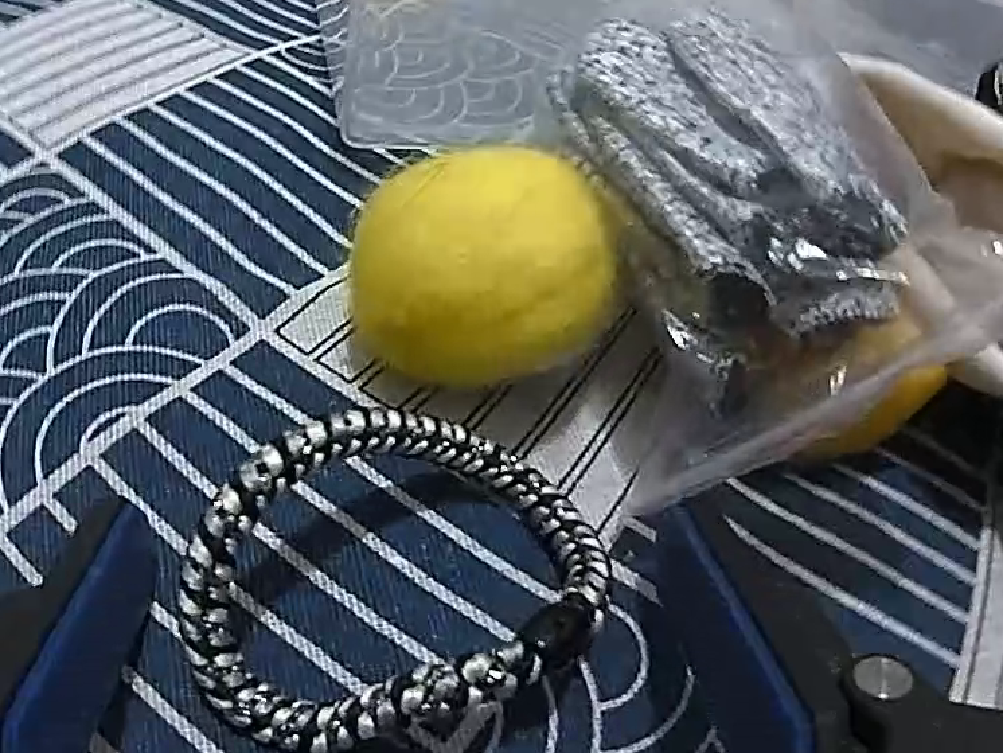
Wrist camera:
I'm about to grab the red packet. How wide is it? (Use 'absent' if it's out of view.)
absent

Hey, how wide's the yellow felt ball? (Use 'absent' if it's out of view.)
4.6 cm

